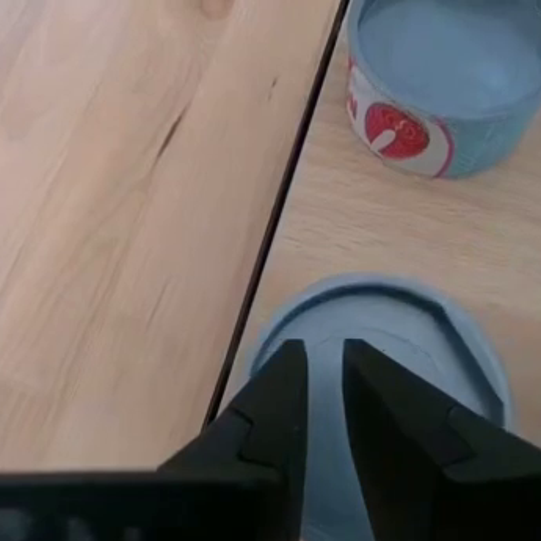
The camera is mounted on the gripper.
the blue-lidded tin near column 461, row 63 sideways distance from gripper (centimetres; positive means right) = +4.5
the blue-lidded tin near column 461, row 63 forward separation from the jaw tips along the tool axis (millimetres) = 71
